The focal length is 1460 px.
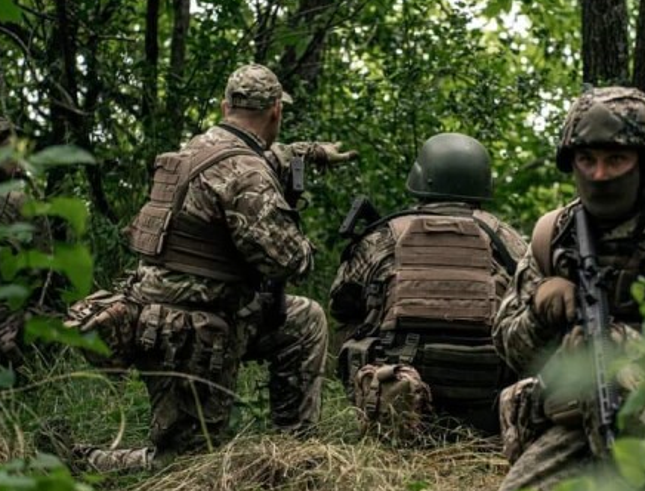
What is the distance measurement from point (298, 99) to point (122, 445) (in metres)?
3.46

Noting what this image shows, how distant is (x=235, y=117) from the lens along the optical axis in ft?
23.6

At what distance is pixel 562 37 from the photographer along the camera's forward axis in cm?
1365

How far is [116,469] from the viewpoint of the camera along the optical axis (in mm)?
6644

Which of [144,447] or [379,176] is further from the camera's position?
[379,176]

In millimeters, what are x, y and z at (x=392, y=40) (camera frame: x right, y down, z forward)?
(515, -1501, 10668)

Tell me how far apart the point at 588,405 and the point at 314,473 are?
169cm

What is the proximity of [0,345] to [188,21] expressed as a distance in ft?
14.1

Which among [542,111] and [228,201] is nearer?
[228,201]

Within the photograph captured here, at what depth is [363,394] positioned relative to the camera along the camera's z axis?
7029mm

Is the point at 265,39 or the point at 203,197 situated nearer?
the point at 203,197

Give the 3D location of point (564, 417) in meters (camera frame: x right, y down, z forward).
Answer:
(0.80, 0.57, 4.85)

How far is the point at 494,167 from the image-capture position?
41.1ft

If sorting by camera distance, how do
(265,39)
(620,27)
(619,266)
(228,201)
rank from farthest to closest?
1. (265,39)
2. (620,27)
3. (228,201)
4. (619,266)

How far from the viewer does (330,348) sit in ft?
29.8

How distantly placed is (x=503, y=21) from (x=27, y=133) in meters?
7.15

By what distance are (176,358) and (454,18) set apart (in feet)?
14.6

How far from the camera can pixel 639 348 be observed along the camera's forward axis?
3.45 m

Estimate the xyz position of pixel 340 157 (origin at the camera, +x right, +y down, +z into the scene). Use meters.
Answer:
(0.10, -0.46, 7.68)

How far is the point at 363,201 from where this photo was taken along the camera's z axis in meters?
7.65

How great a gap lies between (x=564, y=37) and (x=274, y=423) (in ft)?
25.0

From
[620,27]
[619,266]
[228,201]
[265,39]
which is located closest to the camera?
[619,266]

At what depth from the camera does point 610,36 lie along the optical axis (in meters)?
8.57
